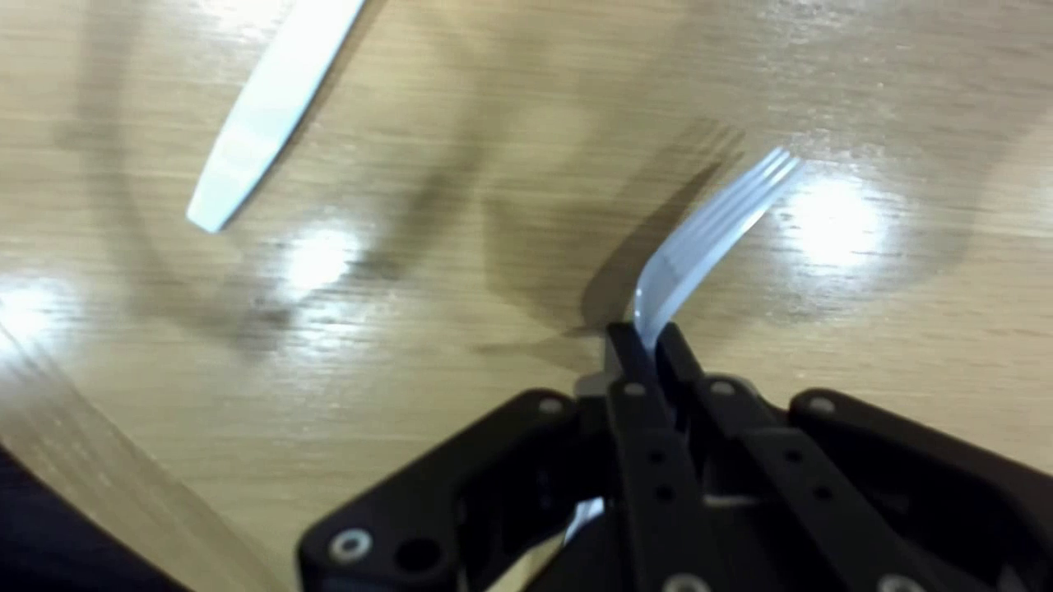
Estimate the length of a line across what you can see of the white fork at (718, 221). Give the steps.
Physical span: about 5.7 cm
Edges: (635, 325), (779, 148)
Span in the image = sqrt((779 - 635)^2 + (325 - 148)^2) = 228 px
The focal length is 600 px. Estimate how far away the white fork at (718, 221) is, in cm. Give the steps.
Distance = focal length * physical span / span in the image = 600 * 5.7 / 228 = 15.0 cm
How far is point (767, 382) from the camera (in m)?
0.175
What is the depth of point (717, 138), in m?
0.148
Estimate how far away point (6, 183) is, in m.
0.139
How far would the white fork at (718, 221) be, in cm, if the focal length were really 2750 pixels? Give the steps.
Distance = focal length * physical span / span in the image = 2750 * 5.7 / 228 = 68.8 cm
